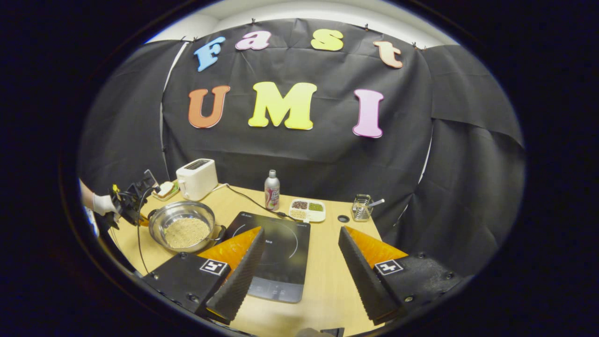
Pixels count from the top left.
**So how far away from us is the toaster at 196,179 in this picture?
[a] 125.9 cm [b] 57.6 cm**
[b]

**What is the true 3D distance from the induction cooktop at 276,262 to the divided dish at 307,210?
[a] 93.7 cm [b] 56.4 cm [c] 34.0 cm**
[c]

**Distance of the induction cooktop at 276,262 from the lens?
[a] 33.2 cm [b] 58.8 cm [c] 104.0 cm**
[a]

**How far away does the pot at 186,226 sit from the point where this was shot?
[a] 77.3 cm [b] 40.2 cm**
[b]

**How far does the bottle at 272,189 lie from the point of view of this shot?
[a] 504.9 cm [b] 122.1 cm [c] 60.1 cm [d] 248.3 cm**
[c]

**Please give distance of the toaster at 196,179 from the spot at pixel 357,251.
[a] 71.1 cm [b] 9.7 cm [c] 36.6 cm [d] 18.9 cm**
[a]

